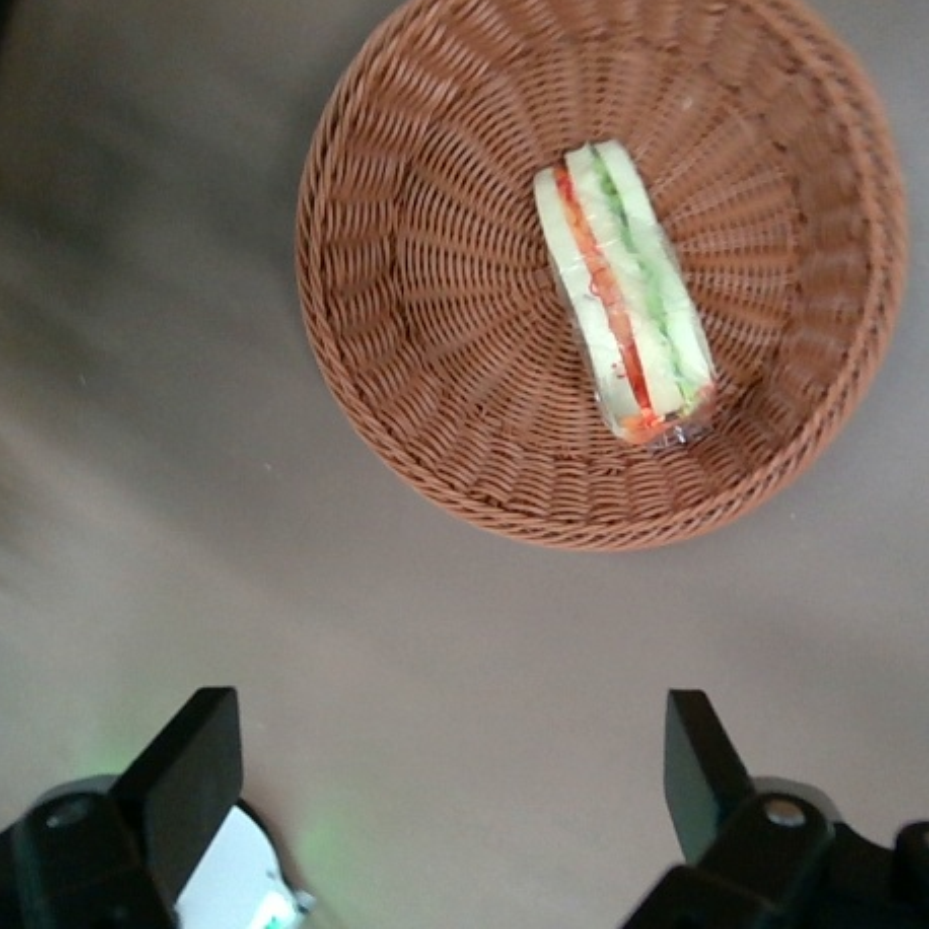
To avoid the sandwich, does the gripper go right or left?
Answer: Left.
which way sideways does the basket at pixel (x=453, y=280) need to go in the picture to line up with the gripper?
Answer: Right.
